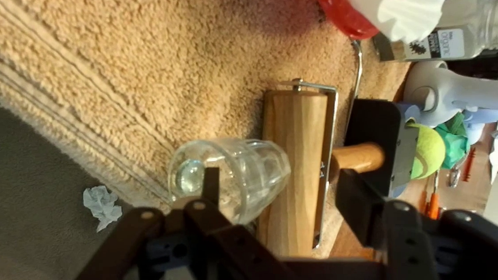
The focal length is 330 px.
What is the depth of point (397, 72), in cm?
35.2
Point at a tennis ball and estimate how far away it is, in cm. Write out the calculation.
Location: (426, 151)
Endpoints: (425, 125), (428, 176)
Apparent size = √((428 − 425)² + (176 − 125)²) = 51 px
Real size ≈ 5.5 cm
Distance from the camera = focal length × real size / apparent size = 330 × 5.5 / 51 = 35.6 cm
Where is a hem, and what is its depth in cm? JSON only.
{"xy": [65, 127], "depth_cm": 14.5}
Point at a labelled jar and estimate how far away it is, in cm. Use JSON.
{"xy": [447, 38], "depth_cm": 27.9}
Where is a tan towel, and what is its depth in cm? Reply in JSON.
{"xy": [163, 69], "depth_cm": 16.6}
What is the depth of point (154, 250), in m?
0.109
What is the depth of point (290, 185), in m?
0.205
